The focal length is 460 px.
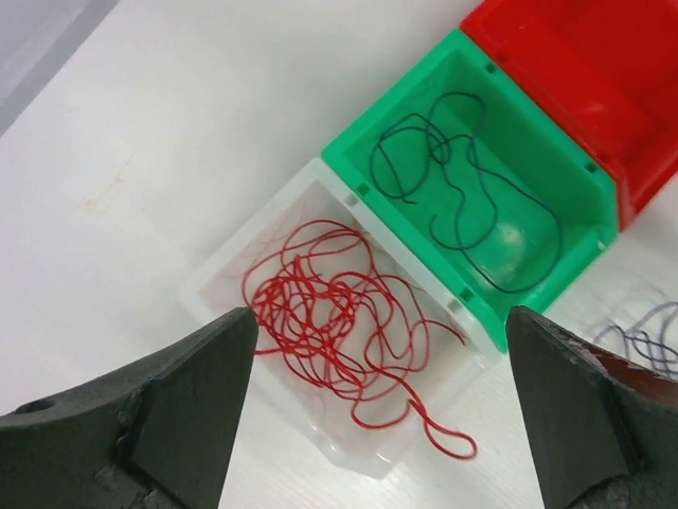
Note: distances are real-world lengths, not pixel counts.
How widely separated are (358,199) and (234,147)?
139 millimetres

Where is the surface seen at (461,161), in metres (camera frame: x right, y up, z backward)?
(0.095, 0.071, -0.344)

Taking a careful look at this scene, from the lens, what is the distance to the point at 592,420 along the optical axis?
3.23 inches

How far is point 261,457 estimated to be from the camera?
348 mm

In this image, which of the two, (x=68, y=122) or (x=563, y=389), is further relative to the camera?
(x=68, y=122)

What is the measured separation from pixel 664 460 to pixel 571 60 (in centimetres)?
36.9

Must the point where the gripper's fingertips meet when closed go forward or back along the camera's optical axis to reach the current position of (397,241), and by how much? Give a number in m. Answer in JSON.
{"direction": "forward", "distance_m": 0.123}

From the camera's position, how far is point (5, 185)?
14.85 inches

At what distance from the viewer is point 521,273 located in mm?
332

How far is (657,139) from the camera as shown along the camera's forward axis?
320 millimetres

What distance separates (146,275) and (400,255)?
0.21m

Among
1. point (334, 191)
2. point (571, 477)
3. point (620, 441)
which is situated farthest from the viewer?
point (334, 191)

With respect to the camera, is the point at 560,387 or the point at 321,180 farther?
the point at 321,180

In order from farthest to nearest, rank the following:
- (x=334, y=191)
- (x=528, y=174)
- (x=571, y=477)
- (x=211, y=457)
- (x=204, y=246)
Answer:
(x=204, y=246), (x=528, y=174), (x=334, y=191), (x=211, y=457), (x=571, y=477)

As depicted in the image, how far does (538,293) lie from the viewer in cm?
29.5

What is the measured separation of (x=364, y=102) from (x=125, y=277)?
8.99 inches

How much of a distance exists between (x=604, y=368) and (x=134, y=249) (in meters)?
0.35

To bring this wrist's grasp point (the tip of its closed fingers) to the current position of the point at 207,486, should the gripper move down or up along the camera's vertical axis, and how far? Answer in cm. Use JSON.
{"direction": "down", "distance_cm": 3.5}

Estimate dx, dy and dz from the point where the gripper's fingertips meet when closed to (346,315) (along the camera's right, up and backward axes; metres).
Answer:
(-0.007, -0.026, -0.192)

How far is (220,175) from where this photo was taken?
0.37 meters

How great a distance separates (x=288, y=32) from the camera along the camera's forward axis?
0.37 meters

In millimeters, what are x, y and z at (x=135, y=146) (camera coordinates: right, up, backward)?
(-157, 84, -372)

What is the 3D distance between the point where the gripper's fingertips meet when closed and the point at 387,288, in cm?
19.4

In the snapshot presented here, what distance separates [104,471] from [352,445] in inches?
9.44

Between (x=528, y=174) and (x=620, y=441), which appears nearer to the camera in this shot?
(x=620, y=441)

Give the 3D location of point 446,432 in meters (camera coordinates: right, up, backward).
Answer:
(0.081, -0.133, -0.336)

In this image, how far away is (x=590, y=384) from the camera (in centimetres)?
8.3
